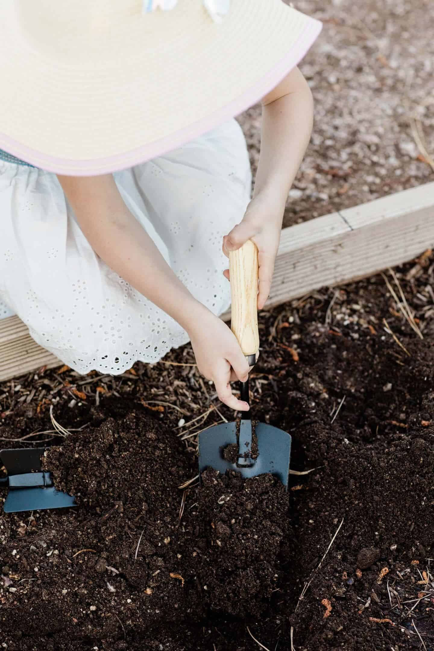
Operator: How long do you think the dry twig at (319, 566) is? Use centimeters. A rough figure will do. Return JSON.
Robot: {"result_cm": 10}
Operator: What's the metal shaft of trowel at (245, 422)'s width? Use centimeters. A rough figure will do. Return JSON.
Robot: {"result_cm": 1}
